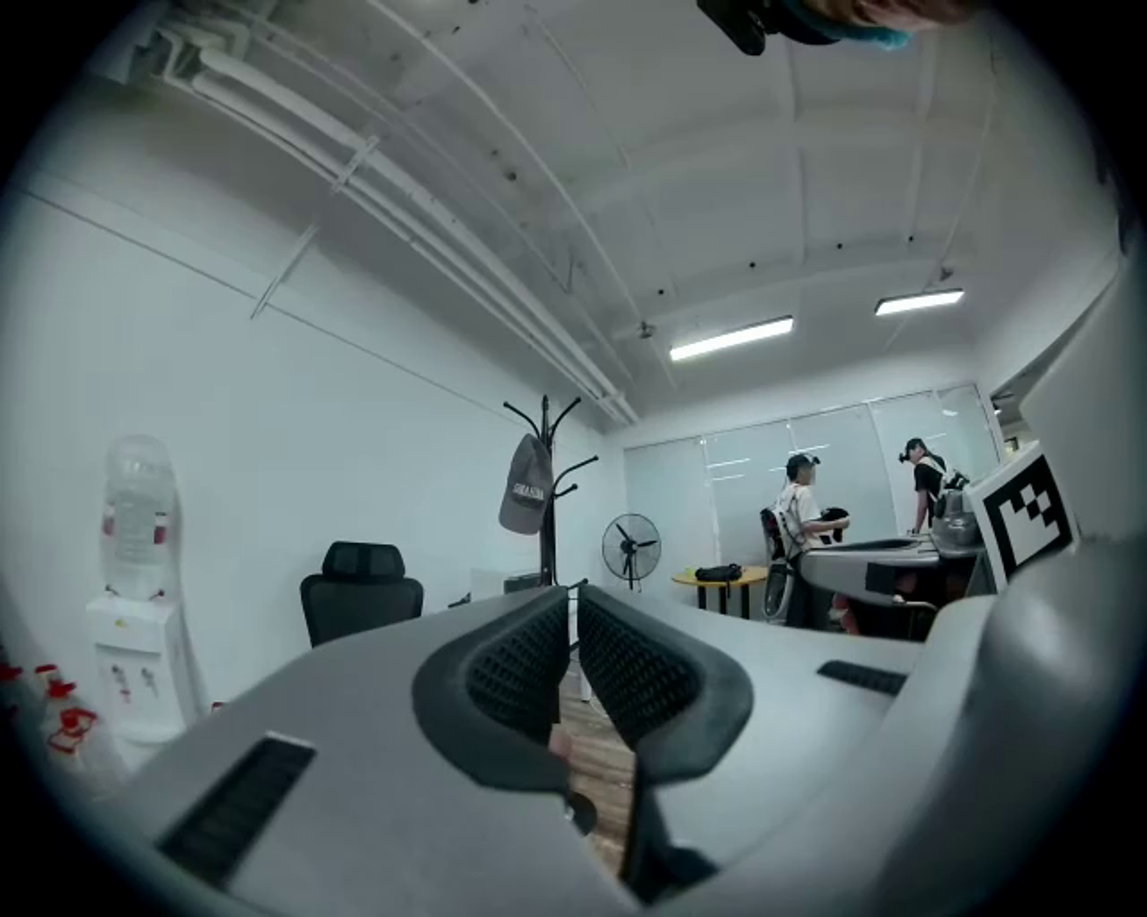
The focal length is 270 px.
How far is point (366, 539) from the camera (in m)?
1.155
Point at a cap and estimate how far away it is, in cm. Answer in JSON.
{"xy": [531, 470], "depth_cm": 77.6}
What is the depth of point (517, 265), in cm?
220.8
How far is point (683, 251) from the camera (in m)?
2.375
